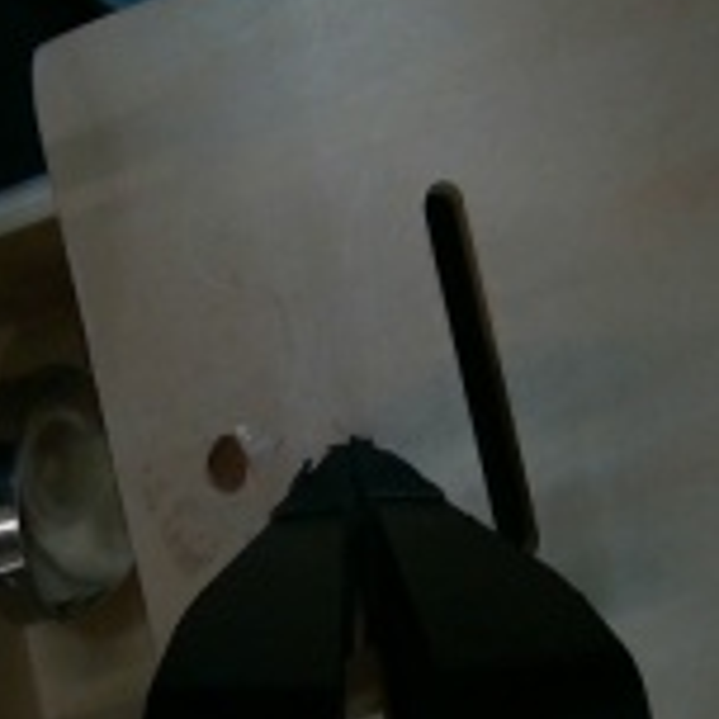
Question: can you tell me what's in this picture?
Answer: a dim view past a dark gripper of a pale board with a long slot and a small reddish-brown spot, with a shiny round metal item off to the left.

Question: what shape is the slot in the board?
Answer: it's long and narrow with rounded ends.

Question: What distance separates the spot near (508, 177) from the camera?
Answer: 16.2 centimeters

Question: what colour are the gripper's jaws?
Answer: black

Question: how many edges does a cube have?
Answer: twelve edges

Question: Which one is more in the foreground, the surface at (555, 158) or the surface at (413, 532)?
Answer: the surface at (413, 532)

